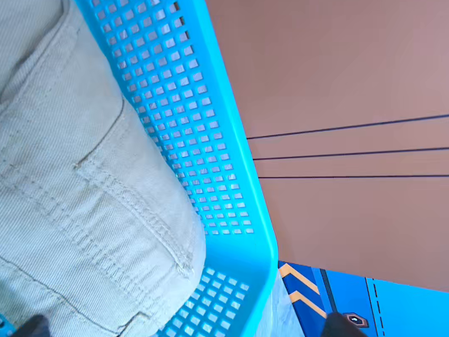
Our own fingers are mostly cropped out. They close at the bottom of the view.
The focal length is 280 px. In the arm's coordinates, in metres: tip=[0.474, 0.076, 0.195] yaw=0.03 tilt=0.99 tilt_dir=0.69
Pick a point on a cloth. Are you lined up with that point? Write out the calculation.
Cloth: at (50, 221)
Going straight down, the gripper lands at: (37, 268)
Gap right in the image ≈ 0.001 m
Gap up in the image ≈ 0.027 m
Image right, in the arm's axes = (cos(yaw), sin(yaw)) = (cos(0.03), sin(0.03)) = (1.000, 0.030)
Image up, in the arm's axes = (-sin(yaw), cos(yaw)) = (-0.030, 1.000)
Move = gap right * image right + gap up * image up = 0.001 * (1.000, 0.030) + 0.027 * (-0.030, 1.000) = (0.000, 0.027) m
Target = tip + move = (0.474, 0.076) + (0.000, 0.027) = (0.474, 0.103) m
Distance to move = sqrt(0.000^2 + 0.027^2) = 0.027 m
Lined up (within 0.02 m)? 0.027 >= 0.02, so no
